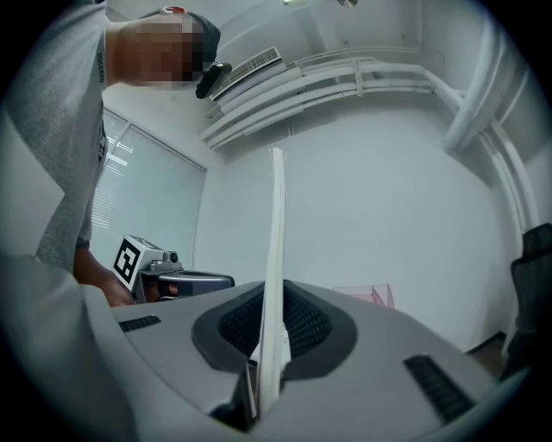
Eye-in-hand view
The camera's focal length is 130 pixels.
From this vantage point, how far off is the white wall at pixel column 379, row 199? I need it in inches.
30.9 in, roughly.
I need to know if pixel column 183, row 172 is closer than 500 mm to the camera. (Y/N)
N
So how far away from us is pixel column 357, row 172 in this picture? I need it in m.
About 0.887 m.
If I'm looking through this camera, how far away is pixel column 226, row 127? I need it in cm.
Approximately 135.7 cm.
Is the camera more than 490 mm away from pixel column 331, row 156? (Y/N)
Y
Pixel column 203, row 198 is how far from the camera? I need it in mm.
Depth: 1402 mm.
